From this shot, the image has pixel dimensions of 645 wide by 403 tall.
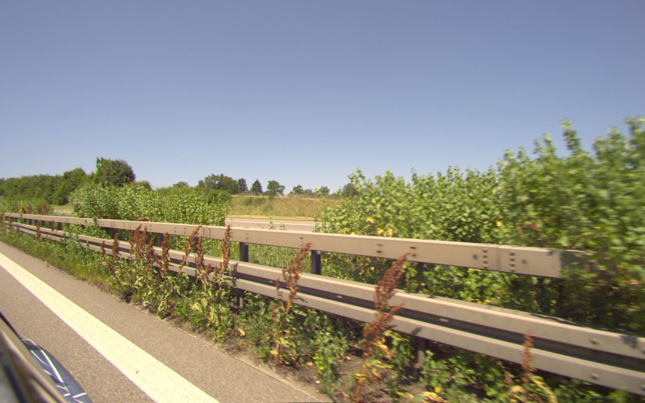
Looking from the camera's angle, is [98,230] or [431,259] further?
[98,230]

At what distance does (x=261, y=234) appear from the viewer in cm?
661

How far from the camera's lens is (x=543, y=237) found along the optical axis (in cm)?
254

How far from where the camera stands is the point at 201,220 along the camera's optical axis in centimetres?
861

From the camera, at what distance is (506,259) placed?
7.79 feet

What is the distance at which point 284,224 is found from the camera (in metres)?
6.51

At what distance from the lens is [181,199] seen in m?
8.92

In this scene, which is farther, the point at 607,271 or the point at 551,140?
the point at 551,140

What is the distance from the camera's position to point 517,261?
2327 millimetres

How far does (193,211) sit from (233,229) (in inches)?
52.5

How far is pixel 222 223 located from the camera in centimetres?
809

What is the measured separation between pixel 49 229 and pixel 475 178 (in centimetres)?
1209

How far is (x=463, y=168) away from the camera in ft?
13.9

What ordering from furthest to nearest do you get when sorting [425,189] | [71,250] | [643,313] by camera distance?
[71,250]
[425,189]
[643,313]

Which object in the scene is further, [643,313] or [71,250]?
[71,250]

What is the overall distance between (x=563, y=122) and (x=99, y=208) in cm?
939

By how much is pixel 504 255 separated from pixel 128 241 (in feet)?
27.7

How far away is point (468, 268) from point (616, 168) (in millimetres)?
1116

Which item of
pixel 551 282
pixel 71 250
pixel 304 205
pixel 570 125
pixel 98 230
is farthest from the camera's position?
pixel 304 205

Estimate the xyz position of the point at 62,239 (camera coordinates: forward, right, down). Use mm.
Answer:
(9949, -7571, 1142)

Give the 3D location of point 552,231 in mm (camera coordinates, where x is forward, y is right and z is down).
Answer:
(2555, 1791, 229)

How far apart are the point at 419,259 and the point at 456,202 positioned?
1.24 metres

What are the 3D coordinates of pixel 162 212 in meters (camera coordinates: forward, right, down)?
(7.52, -3.48, 0.27)
